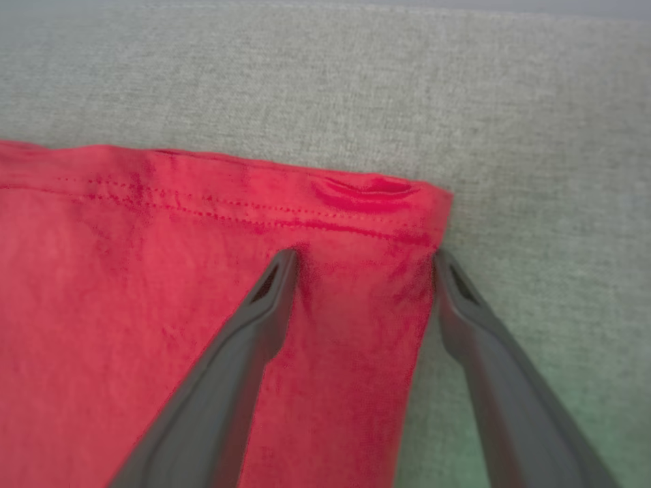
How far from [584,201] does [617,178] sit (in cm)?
1.3

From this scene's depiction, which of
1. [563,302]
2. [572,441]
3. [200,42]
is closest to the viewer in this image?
[572,441]

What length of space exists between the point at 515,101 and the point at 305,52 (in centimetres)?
8.1

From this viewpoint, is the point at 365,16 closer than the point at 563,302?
No

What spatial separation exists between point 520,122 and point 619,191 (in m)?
0.038

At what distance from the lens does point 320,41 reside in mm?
129

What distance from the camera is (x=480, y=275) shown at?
0.099m

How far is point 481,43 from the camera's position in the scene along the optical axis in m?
0.113

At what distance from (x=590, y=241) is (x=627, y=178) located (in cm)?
2.4

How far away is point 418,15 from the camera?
0.121 meters

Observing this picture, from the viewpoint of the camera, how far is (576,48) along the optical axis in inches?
4.10

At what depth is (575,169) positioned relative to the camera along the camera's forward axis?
0.099 meters

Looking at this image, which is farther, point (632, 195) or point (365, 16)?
point (365, 16)

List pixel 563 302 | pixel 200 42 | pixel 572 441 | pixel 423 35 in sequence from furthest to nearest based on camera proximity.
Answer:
pixel 200 42 → pixel 423 35 → pixel 563 302 → pixel 572 441

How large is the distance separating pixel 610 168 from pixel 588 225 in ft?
0.068

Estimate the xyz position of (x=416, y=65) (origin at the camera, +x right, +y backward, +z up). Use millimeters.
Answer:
(33, -118, 66)

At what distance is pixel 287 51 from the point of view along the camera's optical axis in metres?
0.132

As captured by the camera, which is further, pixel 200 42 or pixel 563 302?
pixel 200 42

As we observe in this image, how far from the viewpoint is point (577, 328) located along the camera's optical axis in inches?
3.58

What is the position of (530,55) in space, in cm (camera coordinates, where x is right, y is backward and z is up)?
(7.2, -10.8, 6.7)

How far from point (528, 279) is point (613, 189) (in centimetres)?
4.0

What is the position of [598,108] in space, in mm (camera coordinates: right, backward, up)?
(91, -100, 46)

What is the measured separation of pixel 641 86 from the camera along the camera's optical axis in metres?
0.097
